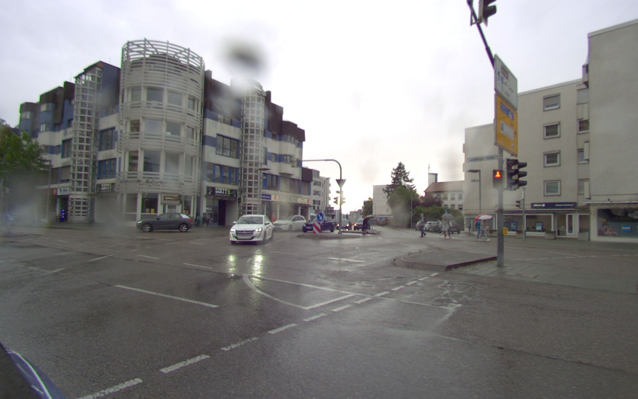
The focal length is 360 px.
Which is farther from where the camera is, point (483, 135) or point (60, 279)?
point (483, 135)

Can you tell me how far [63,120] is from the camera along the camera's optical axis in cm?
4719

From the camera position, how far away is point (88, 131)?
40953mm

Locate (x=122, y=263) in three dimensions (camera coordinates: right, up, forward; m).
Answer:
(-5.84, -1.86, 10.68)

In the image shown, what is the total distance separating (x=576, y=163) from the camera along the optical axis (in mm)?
33071

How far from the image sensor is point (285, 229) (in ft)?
106

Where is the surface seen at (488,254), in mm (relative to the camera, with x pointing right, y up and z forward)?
(6745, -2131, 14063)

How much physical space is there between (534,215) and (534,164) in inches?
195

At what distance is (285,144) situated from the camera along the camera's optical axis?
1982 inches

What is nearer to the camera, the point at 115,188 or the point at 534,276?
the point at 534,276

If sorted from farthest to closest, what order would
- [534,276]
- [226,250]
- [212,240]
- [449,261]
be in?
[212,240] > [226,250] > [449,261] > [534,276]

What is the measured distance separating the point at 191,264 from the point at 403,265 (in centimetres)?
651

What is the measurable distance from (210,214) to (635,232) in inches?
1470

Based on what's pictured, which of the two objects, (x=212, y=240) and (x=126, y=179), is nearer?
(x=212, y=240)

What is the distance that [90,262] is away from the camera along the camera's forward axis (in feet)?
36.5

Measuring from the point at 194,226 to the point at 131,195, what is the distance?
10.4 meters

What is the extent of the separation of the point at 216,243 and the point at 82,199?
29104 mm

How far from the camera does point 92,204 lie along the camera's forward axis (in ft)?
147

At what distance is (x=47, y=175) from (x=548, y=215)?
174 feet

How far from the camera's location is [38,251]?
13710 millimetres

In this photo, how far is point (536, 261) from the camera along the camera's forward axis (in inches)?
481

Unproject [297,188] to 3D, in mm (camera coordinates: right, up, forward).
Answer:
(-3301, 1620, 53847)

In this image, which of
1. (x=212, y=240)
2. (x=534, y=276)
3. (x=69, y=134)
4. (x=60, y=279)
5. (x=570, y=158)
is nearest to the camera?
(x=60, y=279)
